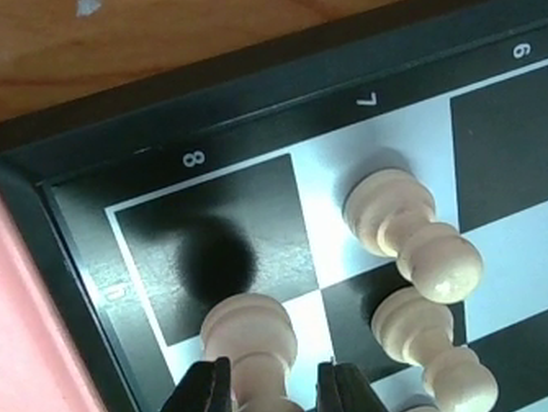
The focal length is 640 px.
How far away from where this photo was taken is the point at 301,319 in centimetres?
13.1

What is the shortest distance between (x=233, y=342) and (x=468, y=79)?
0.063 meters

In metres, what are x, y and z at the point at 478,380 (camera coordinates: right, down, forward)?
(0.037, 0.031, 0.116)

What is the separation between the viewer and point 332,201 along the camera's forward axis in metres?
0.119

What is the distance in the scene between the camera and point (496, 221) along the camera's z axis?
135 millimetres

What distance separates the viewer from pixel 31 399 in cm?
13.6

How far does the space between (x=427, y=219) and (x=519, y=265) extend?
4.4 cm

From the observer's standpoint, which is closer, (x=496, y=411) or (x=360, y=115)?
(x=360, y=115)

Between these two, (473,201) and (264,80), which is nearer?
(264,80)

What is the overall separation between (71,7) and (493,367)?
0.125 meters

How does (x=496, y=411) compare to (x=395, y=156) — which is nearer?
(x=395, y=156)

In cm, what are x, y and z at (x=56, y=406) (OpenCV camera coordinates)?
(-4.7, 4.3, 13.9)

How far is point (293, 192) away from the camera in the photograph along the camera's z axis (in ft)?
0.379

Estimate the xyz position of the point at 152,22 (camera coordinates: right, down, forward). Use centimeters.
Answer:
(-2.1, -3.2, 10.9)

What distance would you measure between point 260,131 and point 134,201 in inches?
0.95

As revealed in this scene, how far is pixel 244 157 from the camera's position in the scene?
10.9 centimetres

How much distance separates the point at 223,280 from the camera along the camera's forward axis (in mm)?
120

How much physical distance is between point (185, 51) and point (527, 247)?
8.5 cm

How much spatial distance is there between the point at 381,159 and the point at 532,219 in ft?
0.139

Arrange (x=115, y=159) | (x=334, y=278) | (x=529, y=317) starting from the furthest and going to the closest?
(x=529, y=317)
(x=334, y=278)
(x=115, y=159)

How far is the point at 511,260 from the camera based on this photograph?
0.142 metres

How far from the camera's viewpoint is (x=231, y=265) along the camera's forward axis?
0.119 m

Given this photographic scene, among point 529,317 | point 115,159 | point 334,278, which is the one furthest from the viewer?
point 529,317
